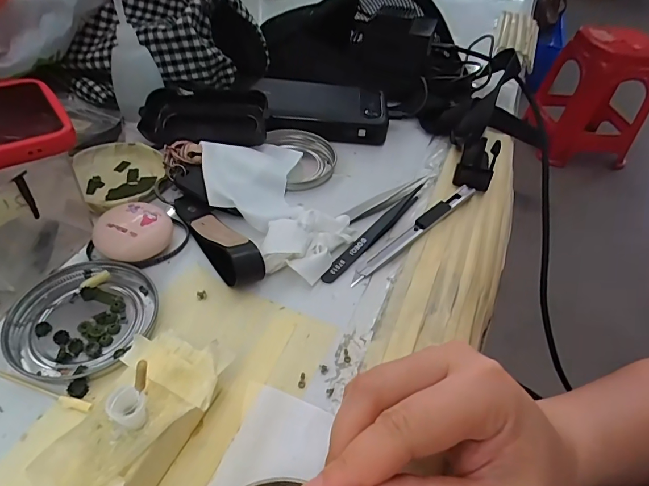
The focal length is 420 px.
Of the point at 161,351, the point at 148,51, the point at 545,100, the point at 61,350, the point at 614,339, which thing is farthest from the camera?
the point at 545,100

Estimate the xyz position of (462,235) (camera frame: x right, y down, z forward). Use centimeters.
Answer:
(10.3, -0.5, 31.1)

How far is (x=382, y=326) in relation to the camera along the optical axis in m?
0.261

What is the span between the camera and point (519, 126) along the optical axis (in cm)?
44.7

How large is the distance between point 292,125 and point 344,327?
8.44 inches

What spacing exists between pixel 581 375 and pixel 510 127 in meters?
1.492

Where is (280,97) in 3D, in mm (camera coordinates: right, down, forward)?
(-42, -138, 398)

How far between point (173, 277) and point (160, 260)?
0.059 ft

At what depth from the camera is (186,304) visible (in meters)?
0.261

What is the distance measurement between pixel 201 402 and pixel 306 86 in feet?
1.094

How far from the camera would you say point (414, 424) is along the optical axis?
0.149 m

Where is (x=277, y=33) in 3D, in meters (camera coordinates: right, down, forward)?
(-0.051, -0.224, 0.447)

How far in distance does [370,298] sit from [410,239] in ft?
0.197

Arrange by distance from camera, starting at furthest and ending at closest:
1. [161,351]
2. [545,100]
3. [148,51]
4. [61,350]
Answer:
[545,100] > [148,51] > [61,350] > [161,351]

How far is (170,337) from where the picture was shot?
210 mm

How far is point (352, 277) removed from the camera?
0.287 metres

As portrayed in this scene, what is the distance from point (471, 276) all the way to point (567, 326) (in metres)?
1.517

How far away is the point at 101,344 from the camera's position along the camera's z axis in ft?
0.774

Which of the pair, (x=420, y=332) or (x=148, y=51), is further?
(x=148, y=51)

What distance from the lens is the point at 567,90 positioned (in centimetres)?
200.5

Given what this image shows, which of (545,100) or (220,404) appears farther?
(545,100)

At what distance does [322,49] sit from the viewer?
1.521ft

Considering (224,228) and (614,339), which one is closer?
(224,228)
